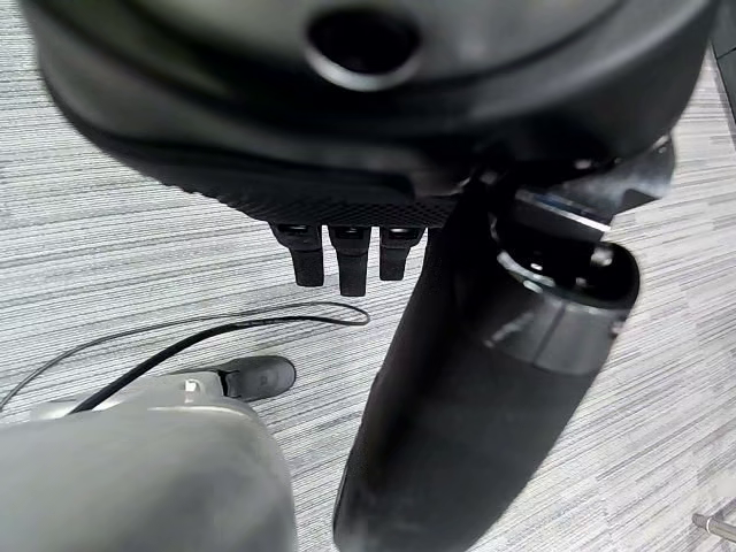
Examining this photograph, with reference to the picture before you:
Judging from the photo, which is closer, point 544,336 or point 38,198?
point 544,336

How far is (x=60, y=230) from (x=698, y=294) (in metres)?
1.50

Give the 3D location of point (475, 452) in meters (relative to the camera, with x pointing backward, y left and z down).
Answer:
(-0.080, -0.021, 0.037)

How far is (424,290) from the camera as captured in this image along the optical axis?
80 mm

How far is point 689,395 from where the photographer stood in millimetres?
974

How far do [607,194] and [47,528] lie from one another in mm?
260

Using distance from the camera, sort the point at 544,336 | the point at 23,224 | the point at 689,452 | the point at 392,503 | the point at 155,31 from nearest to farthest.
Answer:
1. the point at 155,31
2. the point at 544,336
3. the point at 392,503
4. the point at 23,224
5. the point at 689,452

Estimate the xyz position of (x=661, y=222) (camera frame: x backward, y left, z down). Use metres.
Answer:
(-0.989, -0.787, -0.191)

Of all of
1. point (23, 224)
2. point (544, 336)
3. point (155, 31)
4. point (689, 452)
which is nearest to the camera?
point (155, 31)

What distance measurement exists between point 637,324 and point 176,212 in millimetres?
1083

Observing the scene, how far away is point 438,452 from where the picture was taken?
0.08 m

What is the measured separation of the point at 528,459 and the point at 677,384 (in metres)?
1.19

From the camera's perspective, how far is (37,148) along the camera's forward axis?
50.8 cm

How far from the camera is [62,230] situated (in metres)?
0.51

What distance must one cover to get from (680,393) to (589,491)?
0.41m

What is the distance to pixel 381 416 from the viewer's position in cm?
9.5

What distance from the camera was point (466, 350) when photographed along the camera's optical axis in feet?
0.24

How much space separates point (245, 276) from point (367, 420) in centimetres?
53.4

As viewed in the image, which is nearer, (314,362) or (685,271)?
(314,362)

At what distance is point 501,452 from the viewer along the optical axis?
7.8cm

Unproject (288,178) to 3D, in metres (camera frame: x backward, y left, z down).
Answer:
(-0.065, 0.018, -0.021)

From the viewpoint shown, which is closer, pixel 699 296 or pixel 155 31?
pixel 155 31

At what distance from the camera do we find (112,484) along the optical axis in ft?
0.63
